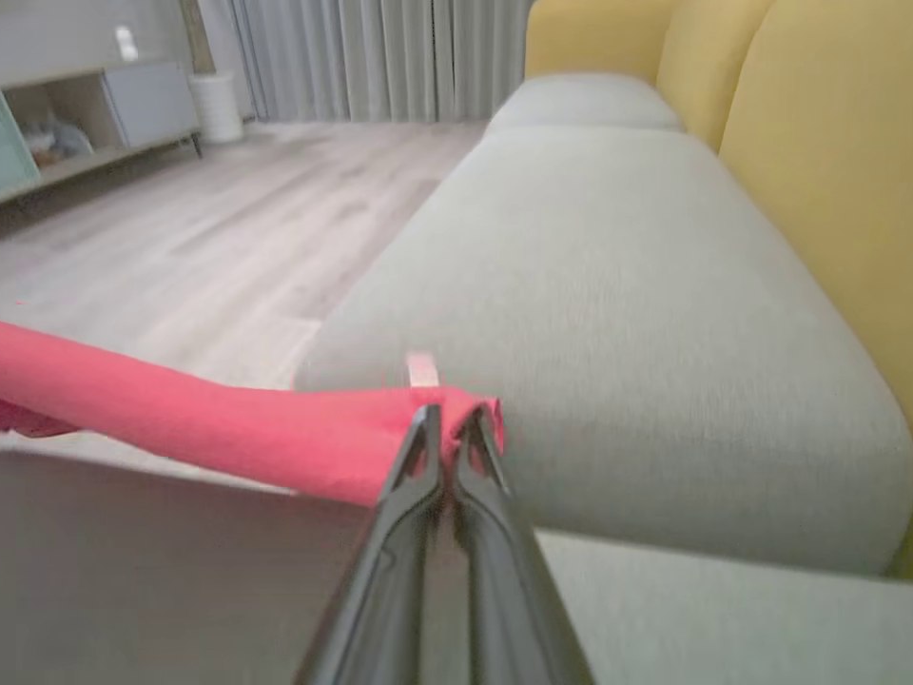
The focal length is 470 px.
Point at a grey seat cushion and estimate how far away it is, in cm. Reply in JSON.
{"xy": [605, 293], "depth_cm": 47.3}
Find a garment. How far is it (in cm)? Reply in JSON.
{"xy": [110, 393], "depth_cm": 15.3}
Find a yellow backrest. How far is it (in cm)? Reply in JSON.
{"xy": [887, 141], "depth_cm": 49.2}
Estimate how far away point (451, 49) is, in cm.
290.8
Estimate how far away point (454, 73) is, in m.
2.979
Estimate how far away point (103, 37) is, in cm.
224.2
